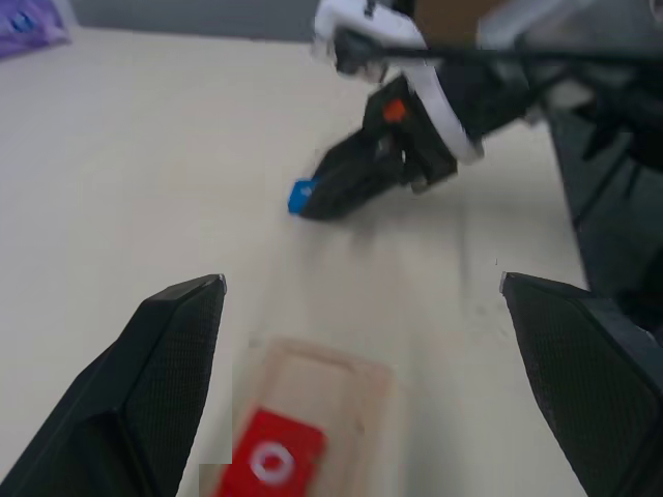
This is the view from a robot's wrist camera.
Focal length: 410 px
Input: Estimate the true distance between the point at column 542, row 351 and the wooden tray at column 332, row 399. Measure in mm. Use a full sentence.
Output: Between the point at column 542, row 351 and the wooden tray at column 332, row 399, the distance is 114 mm.
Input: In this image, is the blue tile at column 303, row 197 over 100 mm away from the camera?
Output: Yes.
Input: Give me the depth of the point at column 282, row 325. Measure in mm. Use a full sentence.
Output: The distance from the camera to the point at column 282, row 325 comes out to 214 mm.
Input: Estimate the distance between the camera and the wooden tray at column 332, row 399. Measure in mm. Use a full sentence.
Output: Along the camera's viewing axis, the wooden tray at column 332, row 399 is 180 mm out.
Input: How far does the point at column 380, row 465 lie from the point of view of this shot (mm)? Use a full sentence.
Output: The point at column 380, row 465 sits 160 mm from the camera.
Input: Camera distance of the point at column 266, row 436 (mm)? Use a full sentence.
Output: The distance from the camera to the point at column 266, row 436 comes out to 161 mm.
